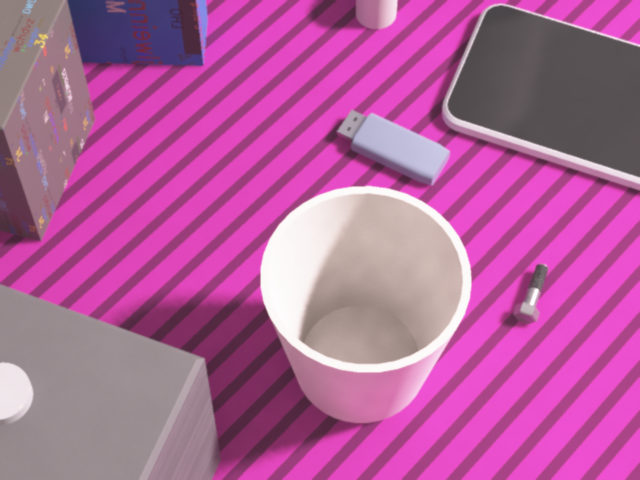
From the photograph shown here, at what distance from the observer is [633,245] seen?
0.635 m

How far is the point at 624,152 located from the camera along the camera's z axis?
2.131ft

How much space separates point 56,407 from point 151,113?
0.715 ft

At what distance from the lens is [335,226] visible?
57.0cm

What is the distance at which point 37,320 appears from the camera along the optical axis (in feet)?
1.647

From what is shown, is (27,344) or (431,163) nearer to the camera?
(27,344)

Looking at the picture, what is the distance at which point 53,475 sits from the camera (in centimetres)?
47.4

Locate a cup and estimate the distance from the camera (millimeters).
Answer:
(364, 297), 610 millimeters

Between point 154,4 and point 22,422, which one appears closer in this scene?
point 22,422

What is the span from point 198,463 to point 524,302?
16.1 cm

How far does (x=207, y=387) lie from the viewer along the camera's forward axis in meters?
0.516

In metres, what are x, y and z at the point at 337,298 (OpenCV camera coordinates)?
(0.007, 0.025, 0.608)

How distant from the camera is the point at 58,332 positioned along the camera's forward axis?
50.0 cm

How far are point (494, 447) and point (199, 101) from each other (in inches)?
8.53

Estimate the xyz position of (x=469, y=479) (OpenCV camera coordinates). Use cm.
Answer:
(6.1, 9.8, 58.0)

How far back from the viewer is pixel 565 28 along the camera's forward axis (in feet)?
2.246

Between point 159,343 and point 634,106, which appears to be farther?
point 634,106

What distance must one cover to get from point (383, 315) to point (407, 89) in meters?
0.123
